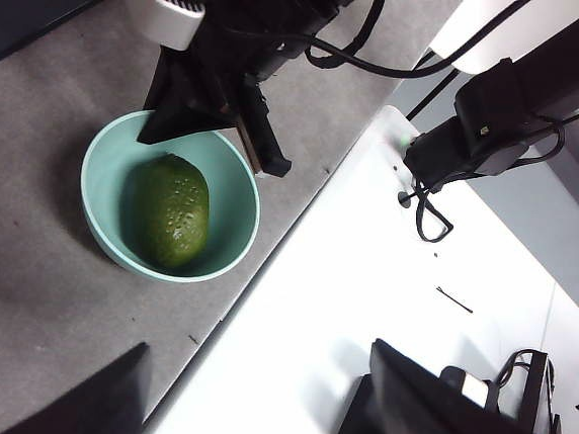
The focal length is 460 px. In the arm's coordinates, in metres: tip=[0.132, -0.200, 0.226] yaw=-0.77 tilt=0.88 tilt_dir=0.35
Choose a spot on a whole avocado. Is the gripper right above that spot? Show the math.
Whole avocado: pixel (171, 209)
Where the gripper would land: (114, 406)
Gap right in the image: about 0.010 m
Gap up in the image: about 0.116 m
Image right, in the arm's axes = (cos(yaw), sin(yaw)) = (cos(-0.77), sin(-0.77)) = (0.718, -0.696)
Image up, in the arm's axes = (-sin(yaw), cos(yaw)) = (0.696, 0.718)
Move = gap right * image right + gap up * image up = 0.010 * (0.718, -0.696) + 0.116 * (0.696, 0.718) = (0.088, 0.076) m
New position = tip + move = (0.132, -0.200) + (0.088, 0.076) = (0.220, -0.124) m
Distance to move = sqrt(0.088^2 + 0.076^2) = 0.116 m
Lined up (within 0.02 m)? 0.116 >= 0.02, so no
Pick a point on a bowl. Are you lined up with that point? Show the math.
Bowl: pixel (105, 217)
Where the gripper would land: (114, 406)
Gap right in the image: about -0.024 m
Gap up in the image: about 0.122 m
Image right, in the arm's axes = (cos(yaw), sin(yaw)) = (cos(-0.77), sin(-0.77)) = (0.718, -0.696)
Image up, in the arm's axes = (-sin(yaw), cos(yaw)) = (0.696, 0.718)
Move = gap right * image right + gap up * image up = -0.024 * (0.718, -0.696) + 0.122 * (0.696, 0.718) = (0.068, 0.104) m
New position = tip + move = (0.132, -0.200) + (0.068, 0.104) = (0.200, -0.096) m
Distance to move = sqrt(0.068^2 + 0.104^2) = 0.124 m
Lined up (within 0.02 m)? 0.124 >= 0.02, so no
